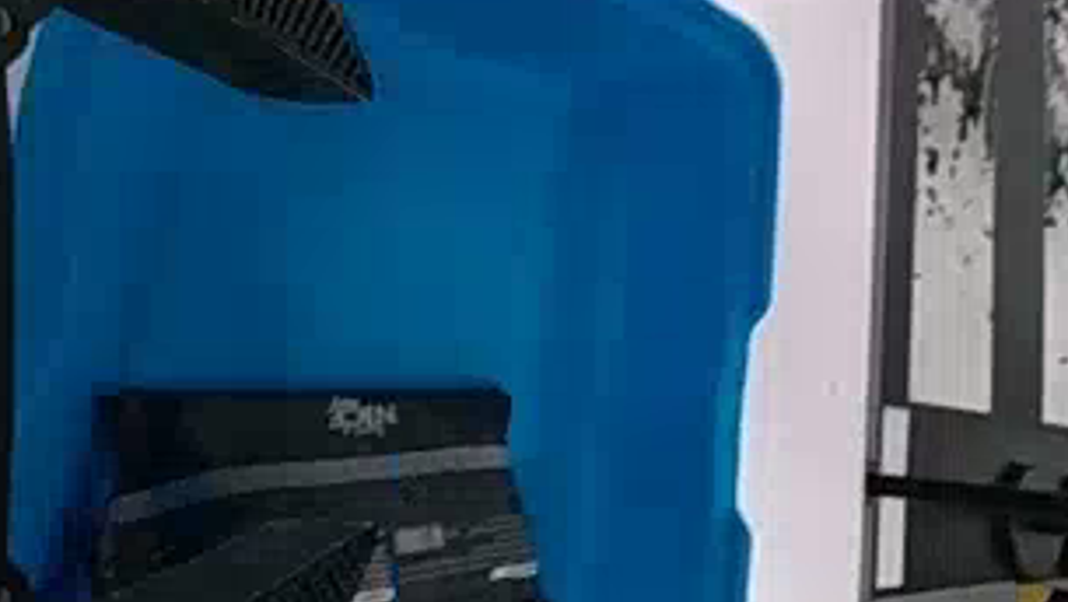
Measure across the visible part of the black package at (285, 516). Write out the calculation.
Real size ≈ 12.7 cm
Opposite edges: (110, 516), (523, 516)
Apparent size = 523 − 110 = 413 px
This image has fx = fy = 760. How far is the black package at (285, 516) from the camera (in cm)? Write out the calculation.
Distance from the camera = focal length × real size ÷ apparent size = 760 × 12.7 ÷ 413 = 23.4 cm
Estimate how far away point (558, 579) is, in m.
0.325
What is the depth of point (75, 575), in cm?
21.9
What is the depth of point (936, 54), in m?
2.044
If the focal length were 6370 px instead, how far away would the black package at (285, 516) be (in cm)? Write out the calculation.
Distance from the camera = focal length × real size ÷ apparent size = 6370 × 12.7 ÷ 413 = 195.9 cm
